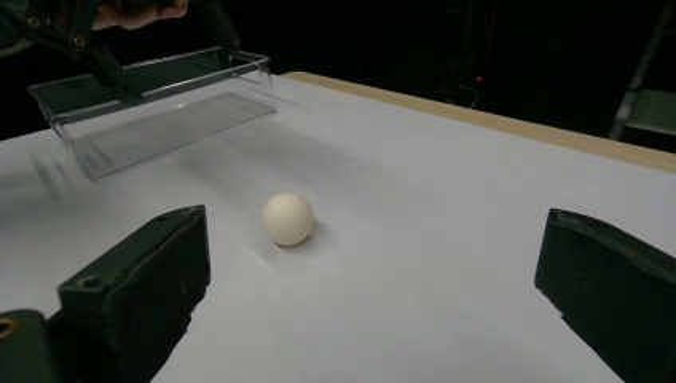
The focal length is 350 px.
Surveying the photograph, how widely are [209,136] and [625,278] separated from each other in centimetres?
46.1

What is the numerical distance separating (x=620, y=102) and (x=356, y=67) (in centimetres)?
105.9

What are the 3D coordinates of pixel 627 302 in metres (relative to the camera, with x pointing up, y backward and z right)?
(-0.021, -0.066, 0.055)

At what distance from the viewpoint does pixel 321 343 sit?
0.200m

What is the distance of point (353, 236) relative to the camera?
0.276 m

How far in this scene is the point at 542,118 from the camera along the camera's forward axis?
4.411ft

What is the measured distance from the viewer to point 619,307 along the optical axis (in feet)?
0.220

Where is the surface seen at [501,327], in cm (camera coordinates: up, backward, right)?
(-8.0, -20.2, 9.6)

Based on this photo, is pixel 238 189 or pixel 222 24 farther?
pixel 238 189

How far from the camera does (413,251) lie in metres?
0.259

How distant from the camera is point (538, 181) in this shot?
12.88 inches

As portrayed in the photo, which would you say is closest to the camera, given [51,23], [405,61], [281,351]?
[281,351]

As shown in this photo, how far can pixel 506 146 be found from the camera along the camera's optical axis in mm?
389

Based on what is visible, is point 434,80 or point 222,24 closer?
point 222,24

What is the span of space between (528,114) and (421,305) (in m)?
1.403

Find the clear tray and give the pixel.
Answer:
(160, 102)

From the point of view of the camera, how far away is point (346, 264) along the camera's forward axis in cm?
25.1

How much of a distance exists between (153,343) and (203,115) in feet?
1.639
